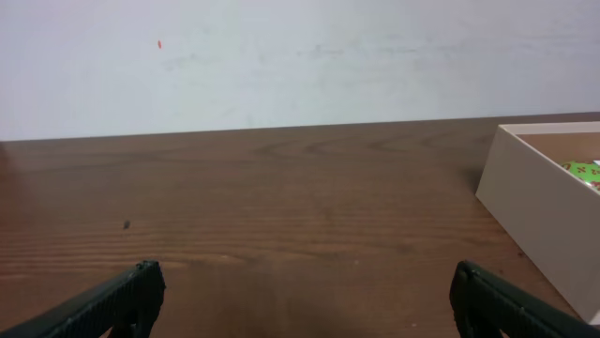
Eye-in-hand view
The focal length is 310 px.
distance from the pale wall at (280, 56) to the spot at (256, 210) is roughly 30.2cm
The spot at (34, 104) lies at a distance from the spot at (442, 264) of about 73.7cm.
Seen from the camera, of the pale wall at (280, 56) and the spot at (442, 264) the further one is the pale wall at (280, 56).
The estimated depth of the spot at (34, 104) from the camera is 57.1cm.
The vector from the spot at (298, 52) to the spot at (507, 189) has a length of 39.4cm.
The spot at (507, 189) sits 34.1cm from the camera.
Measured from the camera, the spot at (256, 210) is 39.5cm away.
